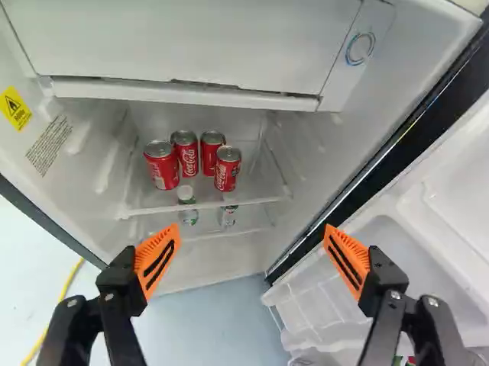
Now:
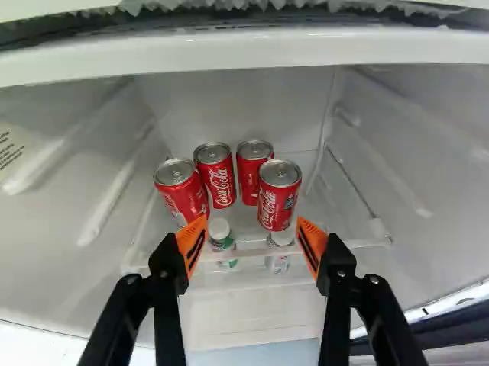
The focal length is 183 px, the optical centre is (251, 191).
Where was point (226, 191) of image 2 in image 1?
[192, 164]
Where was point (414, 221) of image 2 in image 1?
[300, 184]
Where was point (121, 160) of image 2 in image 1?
[113, 137]
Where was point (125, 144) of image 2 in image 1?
[114, 125]
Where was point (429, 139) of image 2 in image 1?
[306, 140]
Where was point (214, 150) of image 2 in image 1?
[185, 136]
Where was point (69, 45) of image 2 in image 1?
[139, 89]
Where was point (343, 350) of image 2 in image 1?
on the gripper
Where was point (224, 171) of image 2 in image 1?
[192, 151]
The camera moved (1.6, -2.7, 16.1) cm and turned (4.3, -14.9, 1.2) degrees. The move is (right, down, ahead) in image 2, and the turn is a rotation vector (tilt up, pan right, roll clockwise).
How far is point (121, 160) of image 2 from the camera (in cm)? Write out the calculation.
Match in image 1: (113, 137)
Lens distortion: small
With the camera's turn undone = (113, 137) rotated by (-4.3, 14.9, -1.2) degrees = (177, 160)
Parallax in x = 177 - 121 = 56 px
Pixels from centre = 177 - 251 = -74 px
Depth = (focal length * move right - pixels from centre * move ahead) / parallax = (183 * 1.6 - (-74) * 16.1) / 56 = (292.8 - (-1191.4)) / 56 = 1484.2 / 56 = 26.5 cm
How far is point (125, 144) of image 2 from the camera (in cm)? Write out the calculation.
Match in image 1: (114, 125)
Lens distortion: small
With the camera's turn undone = (114, 125) rotated by (-4.3, 14.9, -1.2) degrees = (178, 150)
Parallax in x = 178 - 125 = 53 px
Pixels from centre = 178 - 251 = -73 px
Depth = (focal length * move right - pixels from centre * move ahead) / parallax = (183 * 1.6 - (-73) * 16.1) / 53 = (292.8 - (-1175.3)) / 53 = 1468.1 / 53 = 27.7 cm
